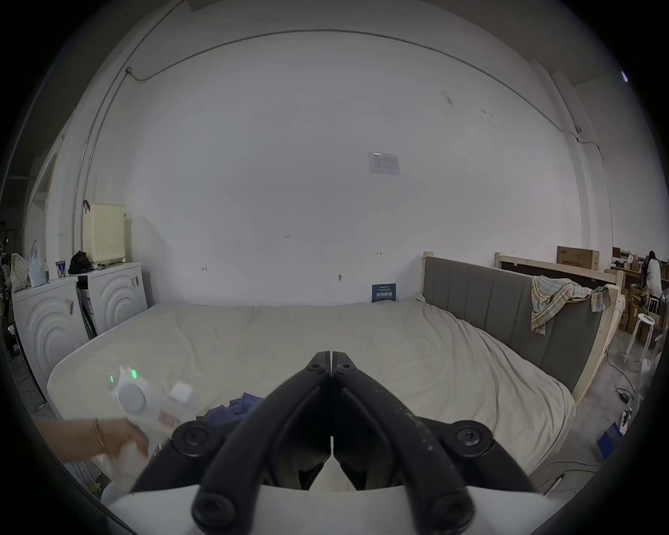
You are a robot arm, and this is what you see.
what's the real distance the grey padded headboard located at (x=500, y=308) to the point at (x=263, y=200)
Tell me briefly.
roughly 1.4 meters

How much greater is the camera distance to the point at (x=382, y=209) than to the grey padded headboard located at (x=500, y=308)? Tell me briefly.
Roughly 0.7 meters.

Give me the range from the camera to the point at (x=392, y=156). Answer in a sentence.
I'd say 1.2 meters.

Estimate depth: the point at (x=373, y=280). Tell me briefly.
1.3 meters or so.

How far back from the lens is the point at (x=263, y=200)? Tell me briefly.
Close to 1.2 meters.

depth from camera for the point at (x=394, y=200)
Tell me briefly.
Approximately 1.3 meters.

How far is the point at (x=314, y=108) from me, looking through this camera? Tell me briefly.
1.1 meters.

